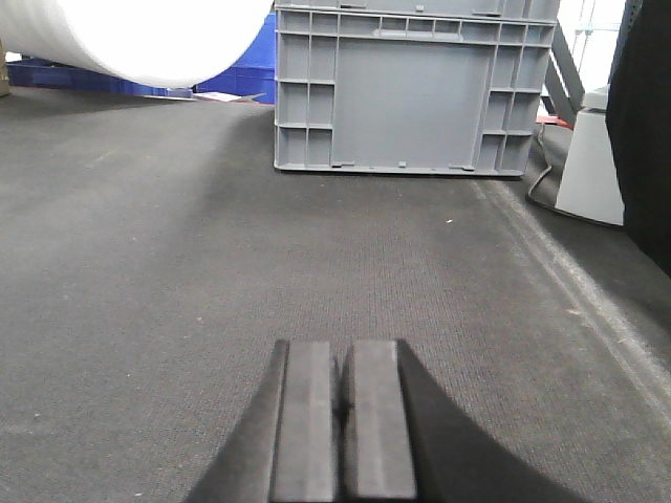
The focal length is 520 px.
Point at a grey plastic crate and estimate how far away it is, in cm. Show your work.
Pixel: (385, 93)
Edges: (278, 89), (538, 102)
Apparent span = sqrt((538 - 278)^2 + (102 - 89)^2) = 260 px
True span: about 37.8 cm
Distance from the camera = focal length * true span / apparent span = 520 * 37.8 / 260 = 75.6 cm
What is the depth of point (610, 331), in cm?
42.5
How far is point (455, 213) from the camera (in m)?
0.665
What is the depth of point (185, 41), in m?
1.202
